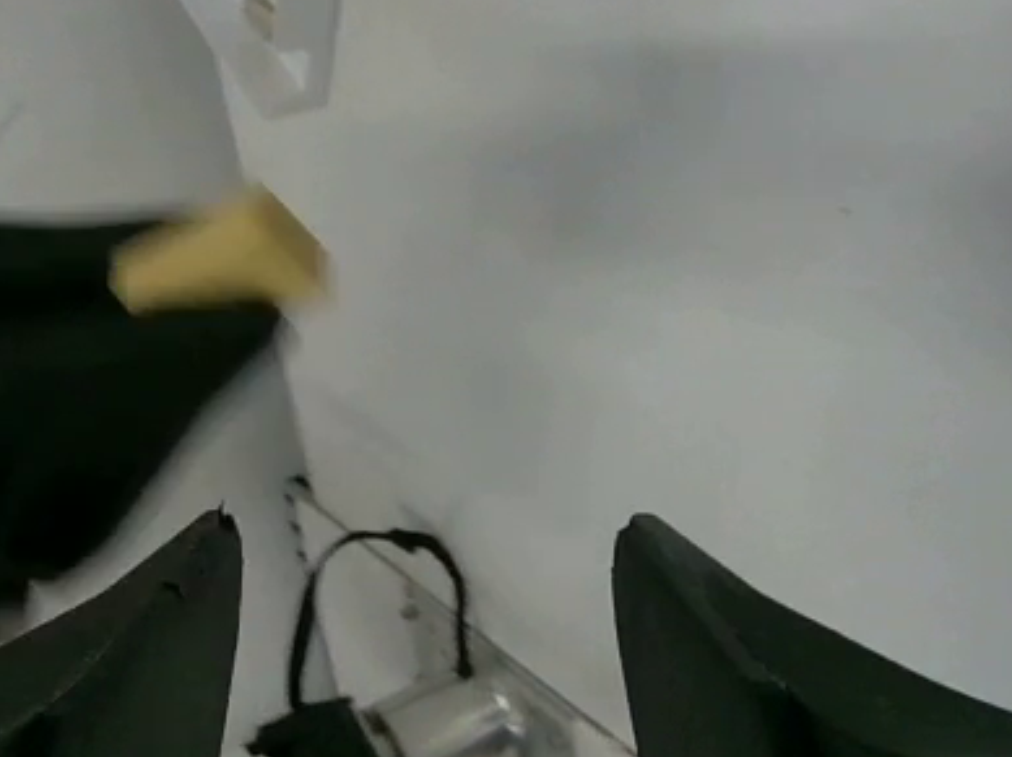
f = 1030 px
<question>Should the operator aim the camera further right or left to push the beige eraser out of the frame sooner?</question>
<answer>Right</answer>
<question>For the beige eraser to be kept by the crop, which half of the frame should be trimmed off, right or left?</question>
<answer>Right</answer>
